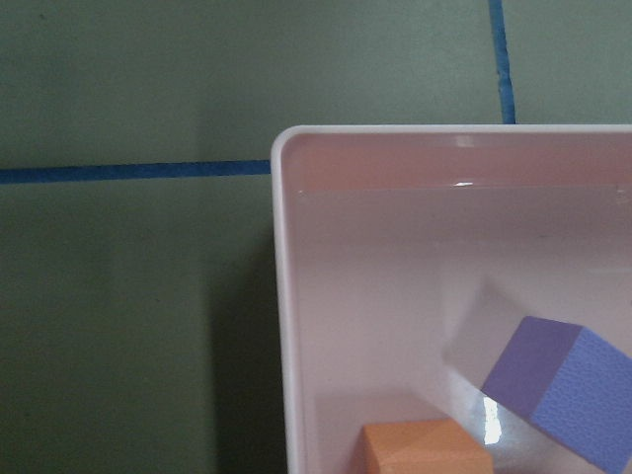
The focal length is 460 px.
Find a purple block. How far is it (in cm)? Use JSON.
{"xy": [558, 375], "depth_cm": 25.3}
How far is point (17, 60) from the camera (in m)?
0.312
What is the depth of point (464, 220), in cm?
31.9
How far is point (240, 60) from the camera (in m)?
0.322
